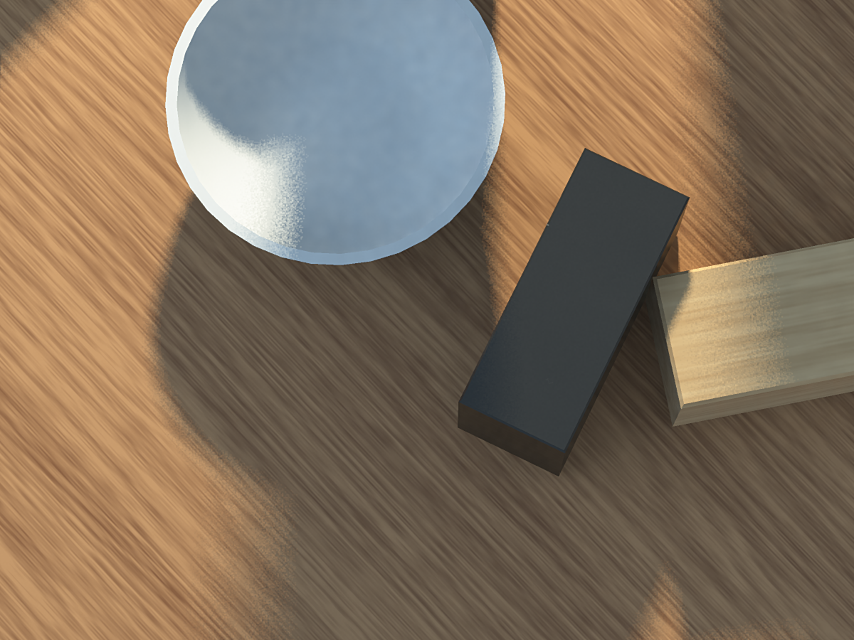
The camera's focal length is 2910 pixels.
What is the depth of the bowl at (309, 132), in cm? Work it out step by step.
Physical size ~ 8.8 cm
Opposite edges: (169, 132), (501, 132)
Size in pixels = 501 - 169 = 332 px
Depth = focal length * physical size / size in pixels = 2910 * 8.8 / 332 = 77.1 cm
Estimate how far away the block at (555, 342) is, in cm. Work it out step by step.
Physical size ~ 8.2 cm
Opposite edges: (503, 449), (638, 173)
Size in pixels = sqrt((638 - 503)**2 + (449 - 173)**2) = 307 px
Depth = focal length * physical size / size in pixels = 2910 * 8.2 / 307 = 77.7 cm
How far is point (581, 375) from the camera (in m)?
0.742
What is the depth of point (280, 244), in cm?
76.2
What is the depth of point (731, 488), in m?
0.777
